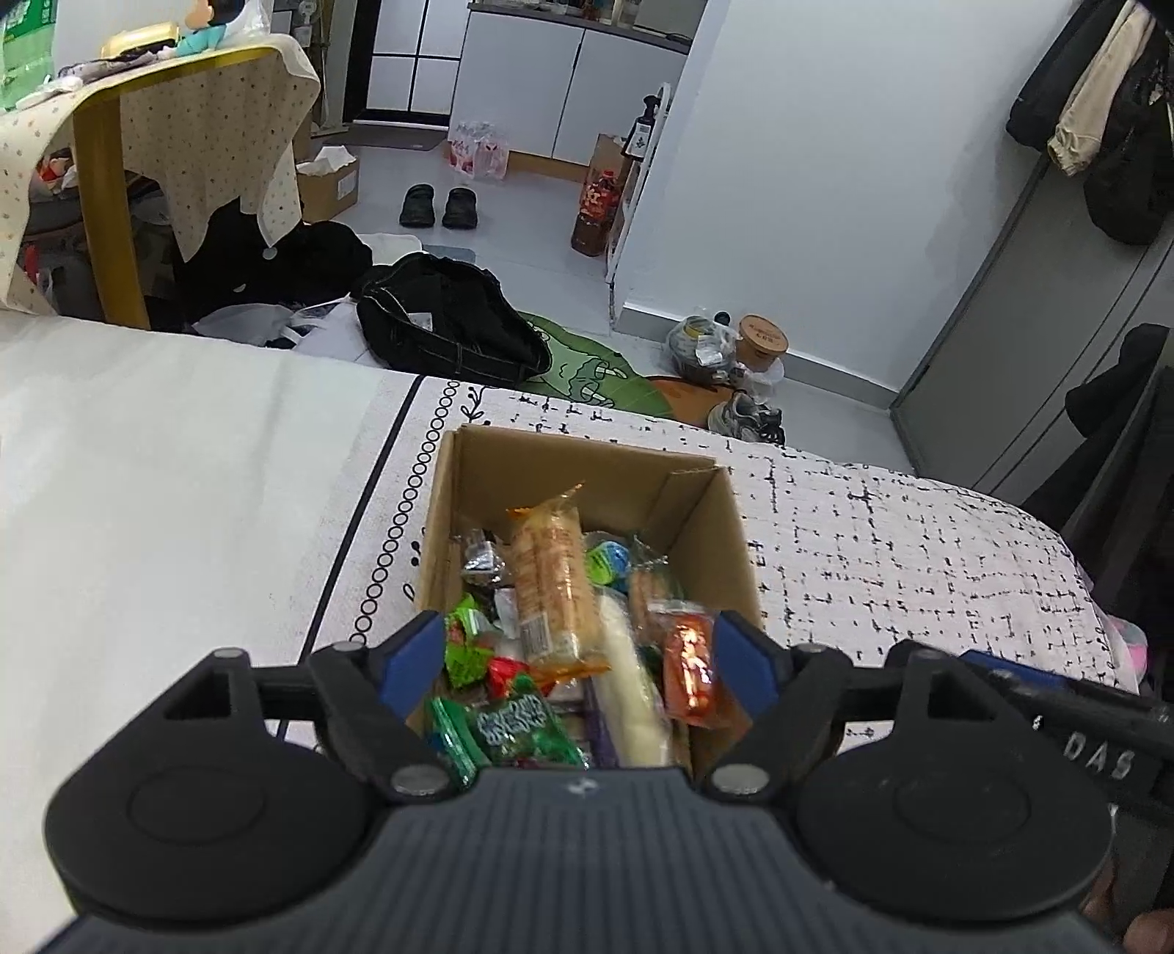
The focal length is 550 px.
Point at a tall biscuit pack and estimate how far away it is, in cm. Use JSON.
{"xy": [551, 580], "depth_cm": 25.8}
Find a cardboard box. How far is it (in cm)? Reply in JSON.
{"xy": [470, 470], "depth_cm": 29.2}
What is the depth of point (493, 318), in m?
1.03
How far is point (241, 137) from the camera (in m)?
0.64
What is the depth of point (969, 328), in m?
1.18
